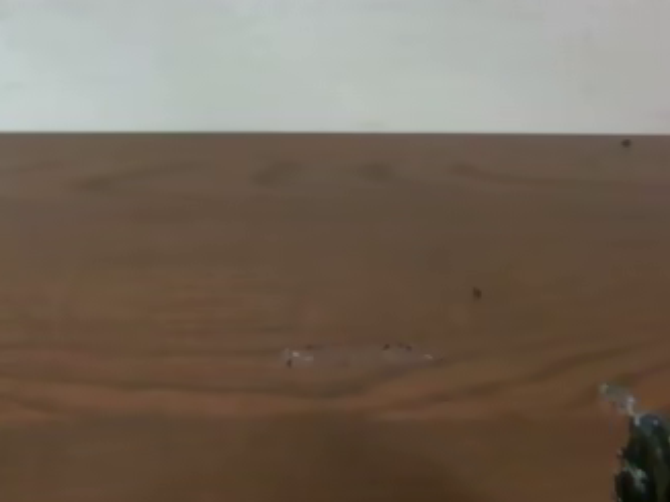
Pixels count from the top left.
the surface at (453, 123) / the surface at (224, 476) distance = 431 mm
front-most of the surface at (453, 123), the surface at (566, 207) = the surface at (566, 207)
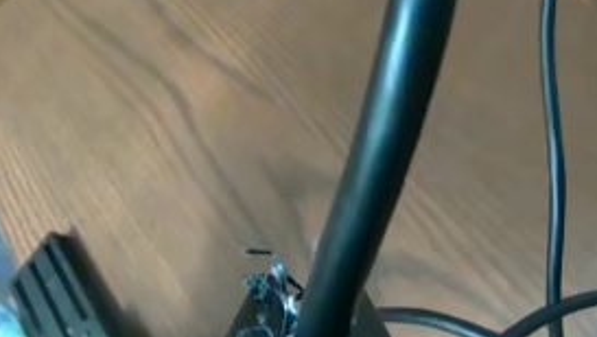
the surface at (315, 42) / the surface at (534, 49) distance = 171 mm
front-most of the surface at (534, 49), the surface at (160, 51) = the surface at (534, 49)
